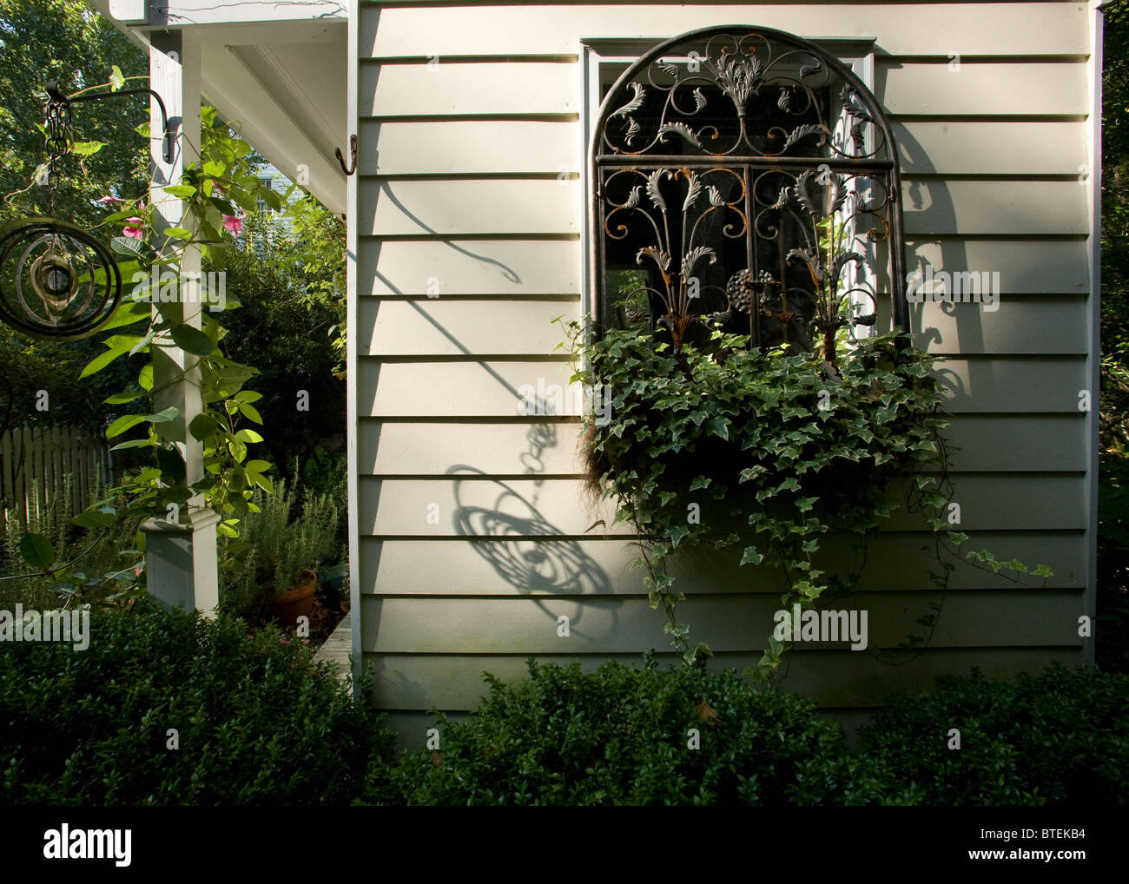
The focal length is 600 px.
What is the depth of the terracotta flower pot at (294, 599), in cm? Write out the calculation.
Edge pixels: (274, 614), (316, 576)
Real size ≈ 34.1 cm
Size in the image = √((316 - 274)² + (614 - 576)²) = 57 px
Depth = focal length · real size / size in the image = 600 · 34.1 / 57 = 358.9 cm
